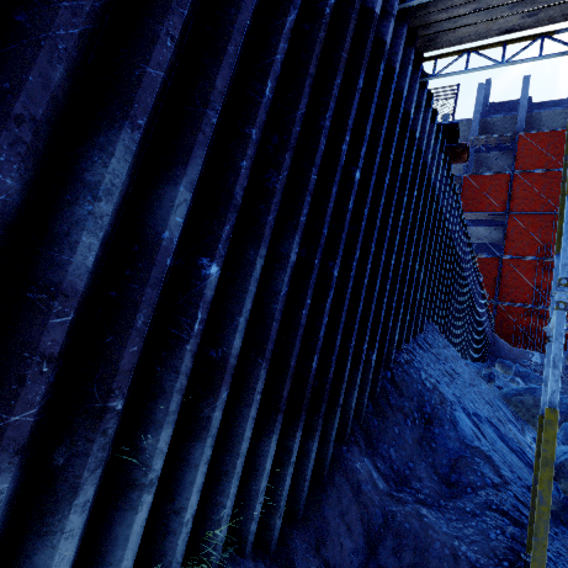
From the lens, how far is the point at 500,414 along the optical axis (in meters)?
8.24

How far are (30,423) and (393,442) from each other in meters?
5.27

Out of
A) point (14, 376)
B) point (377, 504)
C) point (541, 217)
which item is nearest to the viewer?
point (14, 376)

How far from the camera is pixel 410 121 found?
6.64 metres

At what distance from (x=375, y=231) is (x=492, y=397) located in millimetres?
5512

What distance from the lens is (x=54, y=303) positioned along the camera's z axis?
76.6 inches

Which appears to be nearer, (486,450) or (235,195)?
(235,195)

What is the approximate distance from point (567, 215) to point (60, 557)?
4632mm

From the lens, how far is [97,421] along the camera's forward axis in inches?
88.0

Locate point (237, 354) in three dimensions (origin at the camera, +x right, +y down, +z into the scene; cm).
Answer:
(-39, 57, 325)

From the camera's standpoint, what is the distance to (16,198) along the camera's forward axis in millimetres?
1805

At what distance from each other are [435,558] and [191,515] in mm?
3051

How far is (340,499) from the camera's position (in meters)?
4.85

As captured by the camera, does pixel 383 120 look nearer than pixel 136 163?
No

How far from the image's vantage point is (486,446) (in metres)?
6.42

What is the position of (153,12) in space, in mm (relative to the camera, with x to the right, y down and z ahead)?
(-788, -1630, 2301)

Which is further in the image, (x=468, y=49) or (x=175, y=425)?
(x=468, y=49)

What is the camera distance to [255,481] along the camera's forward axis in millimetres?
3767

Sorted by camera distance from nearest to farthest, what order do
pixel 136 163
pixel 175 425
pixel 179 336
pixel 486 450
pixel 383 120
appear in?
pixel 136 163
pixel 179 336
pixel 175 425
pixel 383 120
pixel 486 450

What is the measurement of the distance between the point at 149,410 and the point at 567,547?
5555mm

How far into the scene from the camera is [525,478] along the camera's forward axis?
6.30 m

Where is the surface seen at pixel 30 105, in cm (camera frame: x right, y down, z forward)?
(-117, -82, 175)

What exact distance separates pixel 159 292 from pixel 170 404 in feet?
2.57
